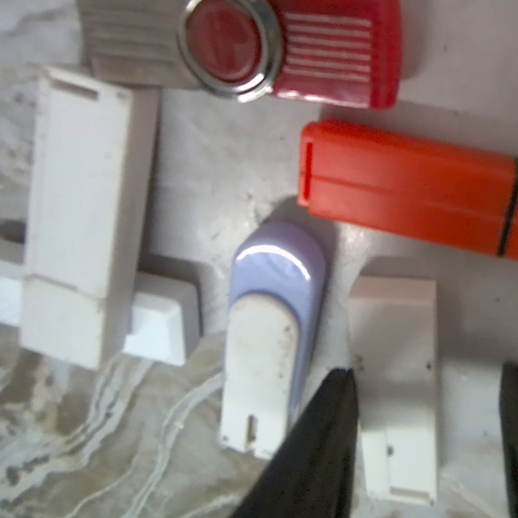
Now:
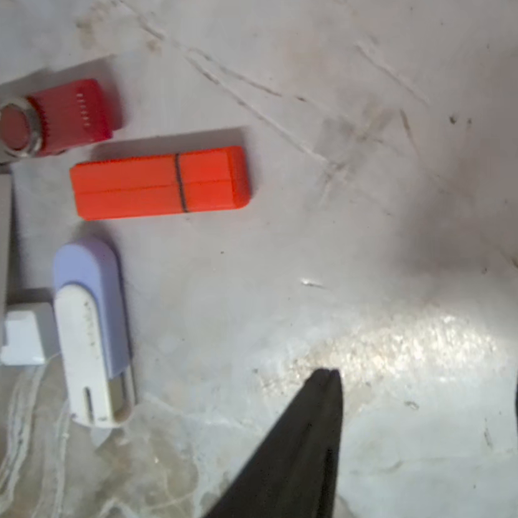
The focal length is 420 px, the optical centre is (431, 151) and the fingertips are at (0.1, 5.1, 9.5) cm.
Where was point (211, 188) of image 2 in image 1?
out of view
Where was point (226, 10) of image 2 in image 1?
out of view
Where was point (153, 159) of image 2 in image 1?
[466, 163]
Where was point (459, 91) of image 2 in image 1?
out of view
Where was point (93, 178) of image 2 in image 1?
[344, 159]
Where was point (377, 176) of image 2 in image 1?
out of view
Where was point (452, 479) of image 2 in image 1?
out of view
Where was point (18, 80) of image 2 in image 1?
out of view
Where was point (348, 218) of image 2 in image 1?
out of view
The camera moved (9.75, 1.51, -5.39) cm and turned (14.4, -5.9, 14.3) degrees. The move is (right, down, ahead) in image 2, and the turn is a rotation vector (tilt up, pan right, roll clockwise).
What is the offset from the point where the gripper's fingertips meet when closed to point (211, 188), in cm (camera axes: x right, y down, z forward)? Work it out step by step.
In image 1: out of view, so can't triangulate
Estimated depth ≈ 11.9 cm
Right of the camera = (x − centre x) × depth / focal length = (211 − 431) × 11.9 / 420 = -6.2 cm
Down from the camera = (y − centre y) × depth / focal length = (188 − 151) × 11.9 / 420 = 1.0 cm
From the fingertips = (right, down, depth) − fingertips = (-6.2, 1.0, 11.9) − (0.1, 5.1, 9.5) = (-6.3, -4.1, 2.4) cm
Between the fingers? no
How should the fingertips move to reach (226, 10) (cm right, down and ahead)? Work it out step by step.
In image 1: out of view, so can't triangulate
Estimated depth ≈ 12.0 cm
Right of the camera ≈ -5.9 cm
Down from the camera ≈ -3.8 cm
From the fingertips = (right, down, depth) − fingertips = (-5.9, -3.8, 12.0) − (0.1, 5.1, 9.5) = (-6.0, -8.9, 2.5) cm
Between the fingers? no
